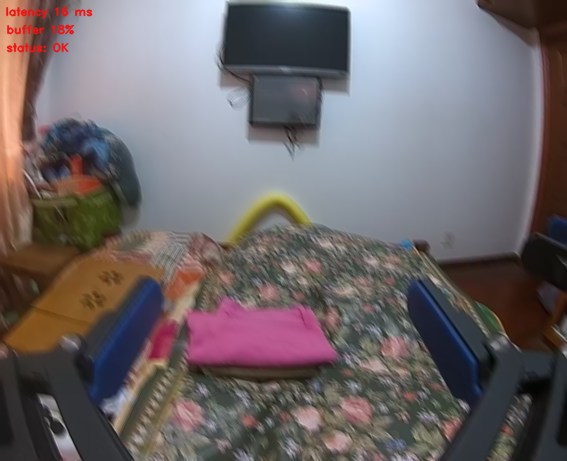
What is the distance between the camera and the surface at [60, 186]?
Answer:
I'd say 125.9 cm.
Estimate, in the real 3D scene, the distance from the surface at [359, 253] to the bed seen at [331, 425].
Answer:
My estimate is 65.5 cm.
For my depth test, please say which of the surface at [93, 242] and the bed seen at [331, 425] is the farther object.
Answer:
The farther one is the surface at [93, 242].
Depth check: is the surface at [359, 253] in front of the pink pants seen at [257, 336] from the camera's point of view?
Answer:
no
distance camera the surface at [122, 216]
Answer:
175.7 cm or so.
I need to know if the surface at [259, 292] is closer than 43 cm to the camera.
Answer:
no
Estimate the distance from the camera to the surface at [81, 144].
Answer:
It's 134.8 cm away.
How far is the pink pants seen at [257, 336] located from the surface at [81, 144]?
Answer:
153.2 cm
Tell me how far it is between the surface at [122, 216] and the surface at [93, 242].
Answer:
That's roughly 41.3 cm.
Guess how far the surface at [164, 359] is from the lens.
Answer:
Depth: 51.2 cm.
